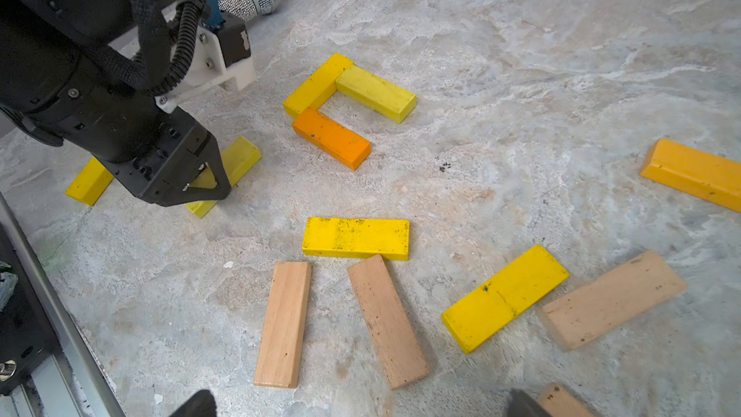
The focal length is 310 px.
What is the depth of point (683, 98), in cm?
28.6
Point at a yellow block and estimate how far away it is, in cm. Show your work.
Location: (356, 238)
Endpoints: (303, 235), (409, 240)
Apparent span = √((409 − 303)² + (240 − 235)²) = 106 px
Physical span ≈ 9.1 cm
Depth = focal length × physical span / apparent span = 310 × 9.1 / 106 = 26.6 cm
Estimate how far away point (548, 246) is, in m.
0.25
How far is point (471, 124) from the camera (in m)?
0.31
